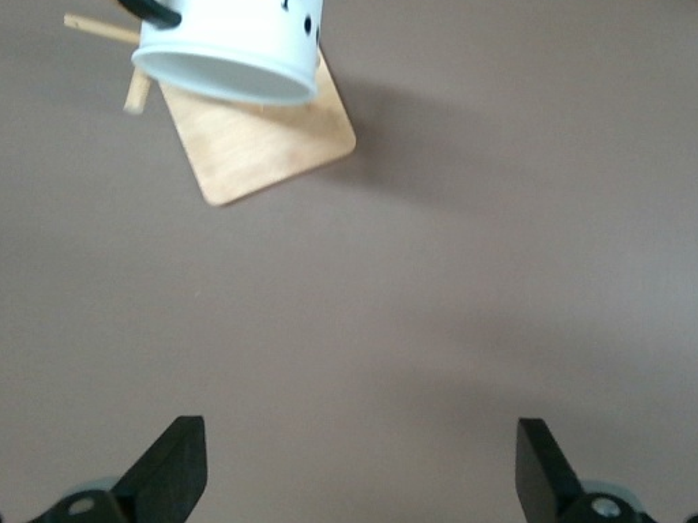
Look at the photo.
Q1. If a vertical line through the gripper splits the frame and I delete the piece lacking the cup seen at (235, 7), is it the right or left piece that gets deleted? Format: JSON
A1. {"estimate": "right"}

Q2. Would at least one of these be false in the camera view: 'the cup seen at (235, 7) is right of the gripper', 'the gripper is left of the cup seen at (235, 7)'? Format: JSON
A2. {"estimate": "yes"}

